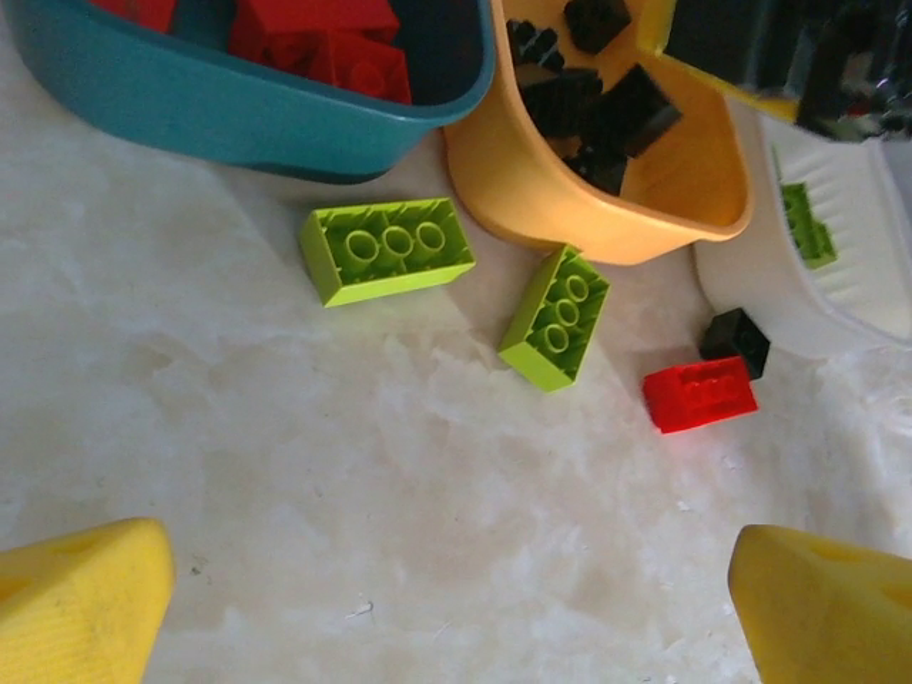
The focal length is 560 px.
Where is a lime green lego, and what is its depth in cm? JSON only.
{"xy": [368, 250], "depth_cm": 21.6}
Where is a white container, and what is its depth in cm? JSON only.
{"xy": [875, 285], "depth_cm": 39.2}
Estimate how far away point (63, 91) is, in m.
0.173
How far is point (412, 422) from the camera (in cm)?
22.2
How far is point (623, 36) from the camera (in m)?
0.361
